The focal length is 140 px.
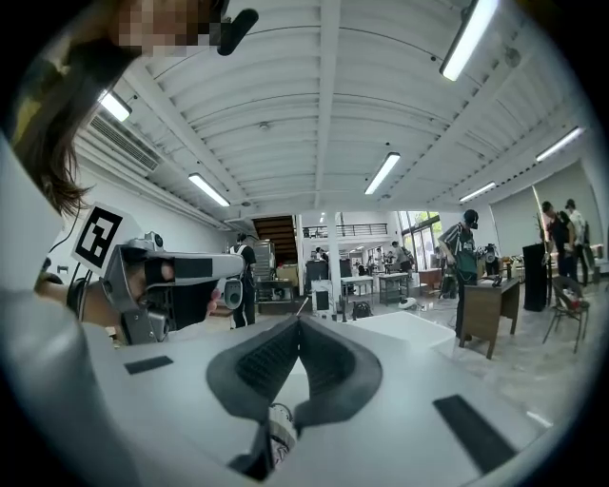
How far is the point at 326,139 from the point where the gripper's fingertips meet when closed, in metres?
2.077

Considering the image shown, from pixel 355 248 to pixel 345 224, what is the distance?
1.028 meters

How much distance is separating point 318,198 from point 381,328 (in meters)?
2.812

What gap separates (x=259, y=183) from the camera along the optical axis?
271.8cm

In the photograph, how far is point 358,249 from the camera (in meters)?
5.439

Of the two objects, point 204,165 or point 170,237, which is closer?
point 204,165

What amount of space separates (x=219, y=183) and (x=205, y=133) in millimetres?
1205

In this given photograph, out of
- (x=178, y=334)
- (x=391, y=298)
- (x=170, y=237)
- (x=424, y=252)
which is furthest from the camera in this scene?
(x=424, y=252)

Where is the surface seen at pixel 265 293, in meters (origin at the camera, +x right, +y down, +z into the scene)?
(-0.903, 1.183, 3.517)

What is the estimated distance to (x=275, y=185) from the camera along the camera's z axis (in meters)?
2.840

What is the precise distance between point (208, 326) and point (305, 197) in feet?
11.826

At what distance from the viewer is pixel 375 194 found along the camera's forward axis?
333.3 centimetres

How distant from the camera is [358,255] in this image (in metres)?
5.440

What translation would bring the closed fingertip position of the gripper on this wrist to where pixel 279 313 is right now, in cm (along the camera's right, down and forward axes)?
(-54.1, 159.2, 325.3)

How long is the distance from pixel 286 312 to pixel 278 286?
790mm

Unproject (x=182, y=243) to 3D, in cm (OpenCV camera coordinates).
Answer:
(-279.9, -7.3, 281.7)

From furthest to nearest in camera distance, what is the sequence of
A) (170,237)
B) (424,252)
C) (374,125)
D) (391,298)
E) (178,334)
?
(424,252)
(391,298)
(170,237)
(178,334)
(374,125)

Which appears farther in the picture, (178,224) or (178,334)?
(178,224)

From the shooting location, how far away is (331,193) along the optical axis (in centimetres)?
332.8

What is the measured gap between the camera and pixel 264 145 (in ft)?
5.847

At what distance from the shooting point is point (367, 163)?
2.212 meters

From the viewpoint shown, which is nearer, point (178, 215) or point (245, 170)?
point (245, 170)

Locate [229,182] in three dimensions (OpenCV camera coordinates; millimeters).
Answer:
(-1345, -1222, 2410)

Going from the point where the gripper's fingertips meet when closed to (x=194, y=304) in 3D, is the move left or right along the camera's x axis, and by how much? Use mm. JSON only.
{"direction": "left", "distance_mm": 115}

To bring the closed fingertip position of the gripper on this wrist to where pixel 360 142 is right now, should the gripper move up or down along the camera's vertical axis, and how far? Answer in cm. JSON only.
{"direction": "up", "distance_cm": 160.0}

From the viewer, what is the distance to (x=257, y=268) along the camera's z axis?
381.4cm

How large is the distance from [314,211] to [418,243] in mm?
4842
